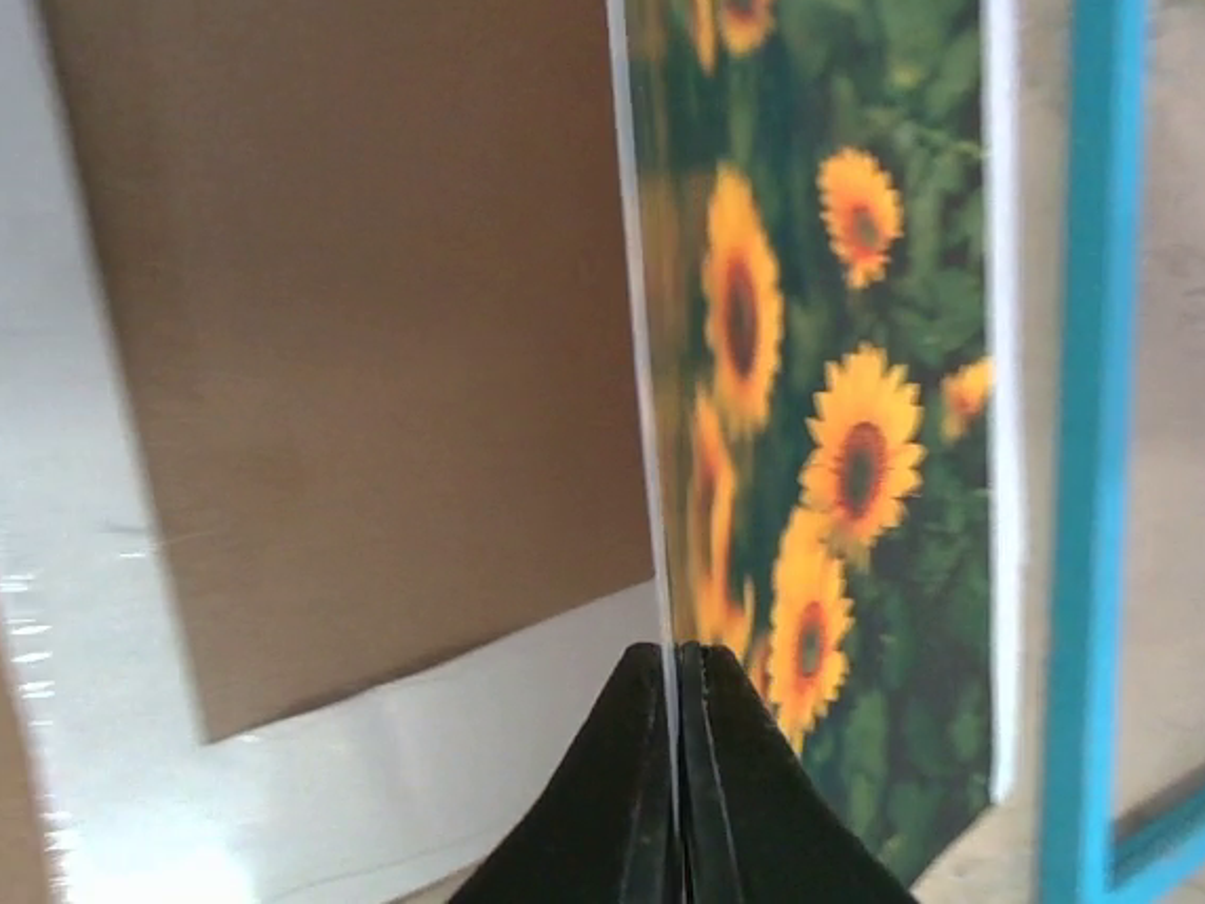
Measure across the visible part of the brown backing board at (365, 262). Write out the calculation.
Actual size ~ 11.3 cm
Opposite edges: (115, 318), (618, 206)
Size in pixels = sqrt((618 - 115)**2 + (318 - 206)**2) = 515 px
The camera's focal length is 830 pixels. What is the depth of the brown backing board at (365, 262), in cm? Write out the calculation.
Depth = focal length * actual size / size in pixels = 830 * 11.3 / 515 = 18.2 cm
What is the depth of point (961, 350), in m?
0.297
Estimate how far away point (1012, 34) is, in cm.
29.7
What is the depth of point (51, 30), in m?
0.146
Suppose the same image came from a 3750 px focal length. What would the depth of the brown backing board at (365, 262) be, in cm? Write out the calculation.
Depth = focal length * actual size / size in pixels = 3750 * 11.3 / 515 = 82.3 cm
